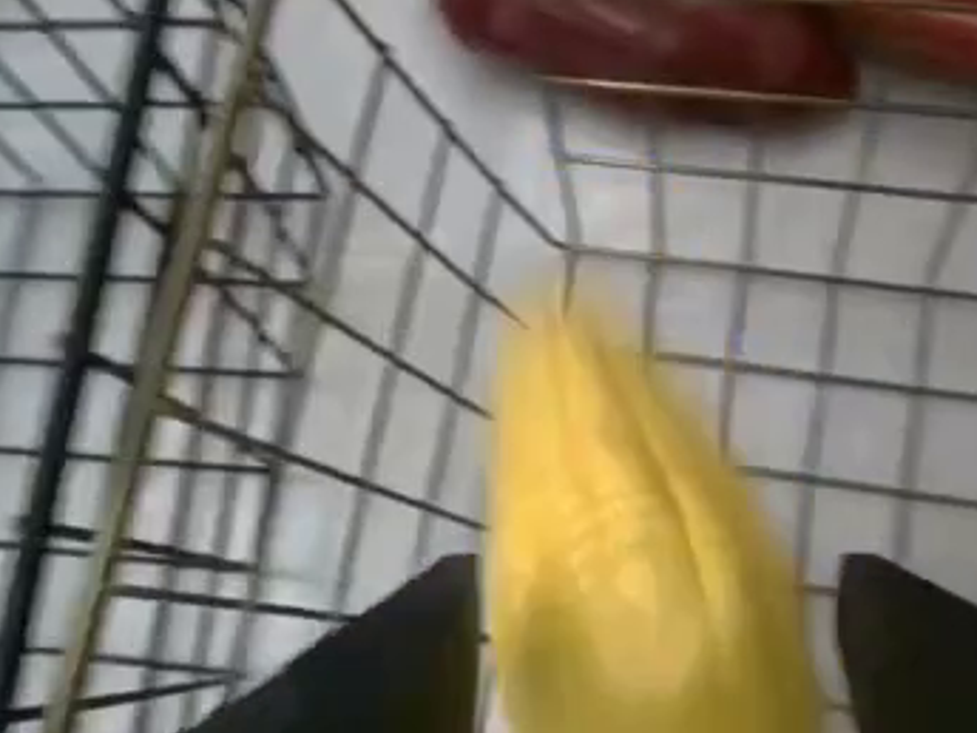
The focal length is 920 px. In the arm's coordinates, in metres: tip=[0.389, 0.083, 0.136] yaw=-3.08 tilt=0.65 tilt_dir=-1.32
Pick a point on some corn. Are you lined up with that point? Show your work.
Corn: at (634, 603)
Where the gripper would land if lowered straight down: (673, 626)
Offset right in the picture ≈ -0.007 m
Offset up in the picture ≈ 0.004 m
Picture right, in the arm's axes = (cos(yaw), sin(yaw)) = (cos(-3.08), sin(-3.08)) = (-0.998, -0.062)
Picture up, in the arm's axes = (-sin(yaw), cos(yaw)) = (0.062, -0.998)
Move = offset right × picture right + offset up × picture up = -0.007 × (-0.998, -0.062) + 0.004 × (0.062, -0.998) = (0.007, -0.004) m
Target = tip + move = (0.389, 0.083) + (0.007, -0.004) = (0.396, 0.079) m
Distance to move = √(0.007² + (-0.004)²) = 0.008 m
Lined up (within 0.02 m)? 0.008 < 0.02, so yes
